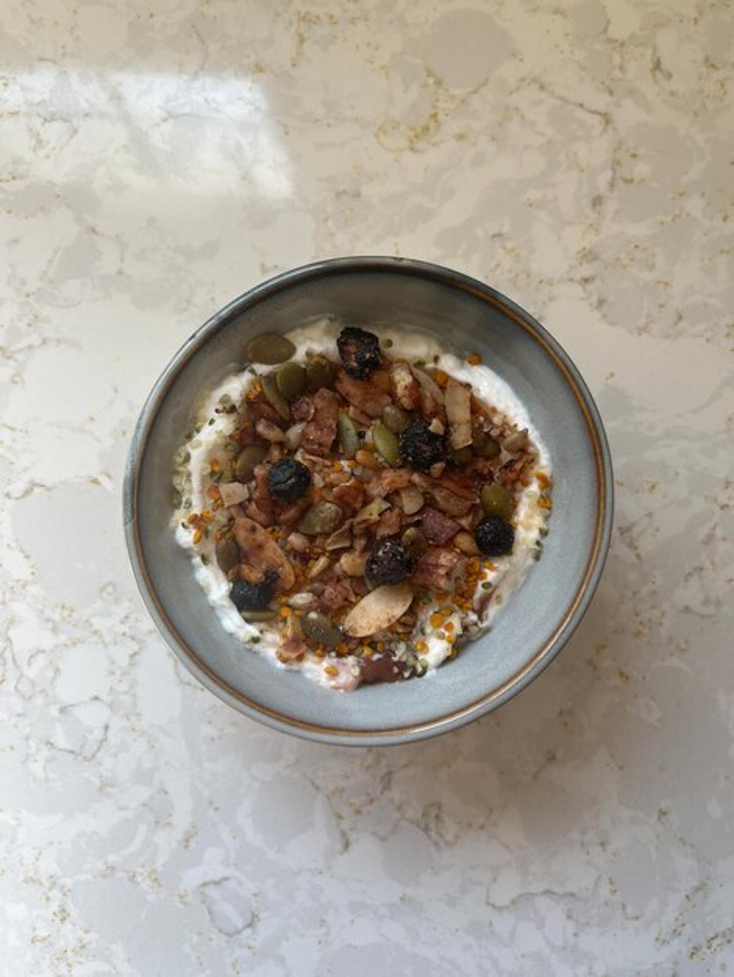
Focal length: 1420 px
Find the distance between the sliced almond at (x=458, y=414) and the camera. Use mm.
414
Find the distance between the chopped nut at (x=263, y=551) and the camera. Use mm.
418
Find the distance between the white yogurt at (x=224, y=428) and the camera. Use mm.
416
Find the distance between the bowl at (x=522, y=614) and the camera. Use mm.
410
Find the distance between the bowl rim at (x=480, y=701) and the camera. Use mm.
398
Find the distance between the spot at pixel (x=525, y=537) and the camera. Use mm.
413
